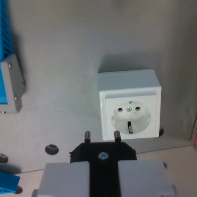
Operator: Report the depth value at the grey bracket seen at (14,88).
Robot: ~25.1 centimetres
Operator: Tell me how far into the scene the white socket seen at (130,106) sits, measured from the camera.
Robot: ~26.3 centimetres
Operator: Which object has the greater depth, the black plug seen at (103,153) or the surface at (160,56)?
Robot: the surface at (160,56)
